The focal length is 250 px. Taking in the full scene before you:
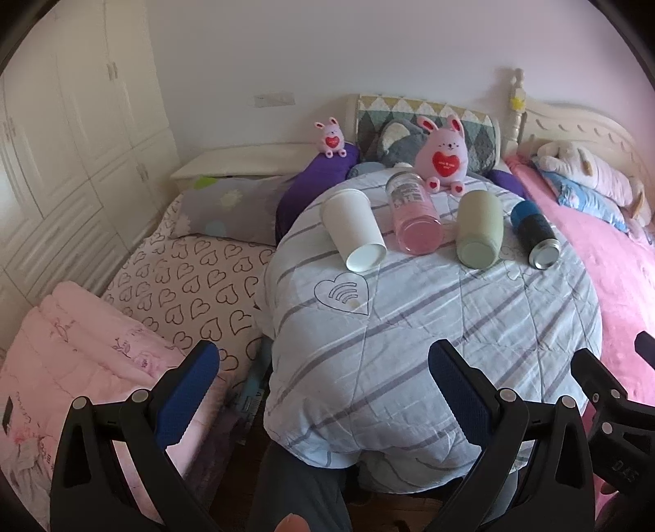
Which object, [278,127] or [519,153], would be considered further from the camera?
[278,127]

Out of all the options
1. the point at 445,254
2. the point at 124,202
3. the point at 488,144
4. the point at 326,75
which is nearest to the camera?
the point at 445,254

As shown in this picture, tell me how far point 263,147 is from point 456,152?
1.307 meters

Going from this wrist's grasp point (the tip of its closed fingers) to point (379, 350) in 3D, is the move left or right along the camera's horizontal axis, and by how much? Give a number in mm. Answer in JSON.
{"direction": "right", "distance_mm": 57}

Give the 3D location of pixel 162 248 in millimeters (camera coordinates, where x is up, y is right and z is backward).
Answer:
(105, -803, -1084)

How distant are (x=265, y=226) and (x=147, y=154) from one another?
1270 millimetres

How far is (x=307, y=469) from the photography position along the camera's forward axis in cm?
29.4

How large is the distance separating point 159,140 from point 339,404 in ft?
6.672

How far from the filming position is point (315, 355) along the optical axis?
0.807 feet

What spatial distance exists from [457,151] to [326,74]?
3.387 ft

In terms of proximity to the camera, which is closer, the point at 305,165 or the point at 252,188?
the point at 252,188

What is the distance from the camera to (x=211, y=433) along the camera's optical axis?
50.2 centimetres

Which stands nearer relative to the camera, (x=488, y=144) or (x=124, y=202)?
(x=488, y=144)

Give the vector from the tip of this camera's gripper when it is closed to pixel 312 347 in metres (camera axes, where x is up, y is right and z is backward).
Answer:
(-0.046, -0.010, -0.121)

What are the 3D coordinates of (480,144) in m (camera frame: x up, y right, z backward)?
(0.562, 0.715, -0.869)

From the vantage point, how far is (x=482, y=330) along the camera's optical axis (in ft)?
0.783

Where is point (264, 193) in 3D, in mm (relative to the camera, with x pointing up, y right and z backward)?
(323, -246, -1019)

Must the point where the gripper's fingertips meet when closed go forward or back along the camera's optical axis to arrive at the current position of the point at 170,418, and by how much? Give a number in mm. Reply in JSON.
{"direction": "back", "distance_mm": 70}

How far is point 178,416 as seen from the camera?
0.216 ft

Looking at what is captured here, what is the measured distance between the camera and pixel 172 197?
5.593 ft

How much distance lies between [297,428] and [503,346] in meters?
0.257

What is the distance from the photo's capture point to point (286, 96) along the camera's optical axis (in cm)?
117.5

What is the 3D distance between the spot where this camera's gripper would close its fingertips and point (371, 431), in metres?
0.148

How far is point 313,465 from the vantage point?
281mm

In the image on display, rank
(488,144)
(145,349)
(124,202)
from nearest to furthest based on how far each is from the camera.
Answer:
(145,349) < (488,144) < (124,202)

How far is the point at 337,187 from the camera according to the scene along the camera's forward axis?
18.96 inches

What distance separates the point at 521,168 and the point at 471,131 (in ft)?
1.111
